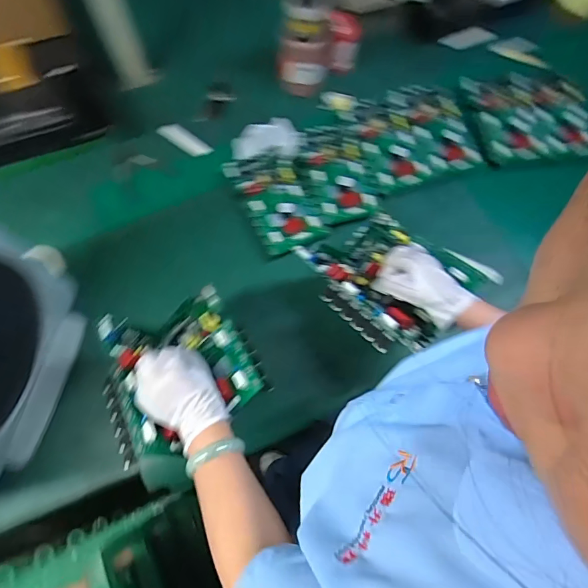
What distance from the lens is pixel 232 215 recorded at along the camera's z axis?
82.1cm

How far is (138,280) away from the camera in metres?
0.86

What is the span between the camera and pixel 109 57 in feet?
2.81

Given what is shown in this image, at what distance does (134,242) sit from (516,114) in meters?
0.88

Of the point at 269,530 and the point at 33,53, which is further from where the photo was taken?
the point at 33,53

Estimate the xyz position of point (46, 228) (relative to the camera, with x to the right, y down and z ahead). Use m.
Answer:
(-0.507, -0.135, 0.834)

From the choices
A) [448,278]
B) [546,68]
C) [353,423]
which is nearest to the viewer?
[353,423]

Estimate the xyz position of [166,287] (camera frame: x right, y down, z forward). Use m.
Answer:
(-0.271, -0.014, 0.868)

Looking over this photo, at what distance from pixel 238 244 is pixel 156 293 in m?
0.21

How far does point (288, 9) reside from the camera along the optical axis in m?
0.76

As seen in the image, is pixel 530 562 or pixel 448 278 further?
pixel 448 278

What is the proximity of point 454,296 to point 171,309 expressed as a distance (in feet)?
1.87

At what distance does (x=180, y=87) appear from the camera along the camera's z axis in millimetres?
919

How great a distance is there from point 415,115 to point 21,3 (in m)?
1.00

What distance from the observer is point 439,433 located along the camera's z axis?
11.21 inches

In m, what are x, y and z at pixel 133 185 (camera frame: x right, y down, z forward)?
(-0.334, -0.227, 0.850)

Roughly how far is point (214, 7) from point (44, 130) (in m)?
0.62

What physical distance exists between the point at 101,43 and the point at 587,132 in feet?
3.46

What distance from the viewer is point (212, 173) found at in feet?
2.79

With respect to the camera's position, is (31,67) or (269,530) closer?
(269,530)

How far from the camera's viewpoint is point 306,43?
2.697ft

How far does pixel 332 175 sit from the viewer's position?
2.754 feet

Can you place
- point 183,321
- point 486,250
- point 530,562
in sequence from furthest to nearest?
point 486,250 > point 183,321 > point 530,562
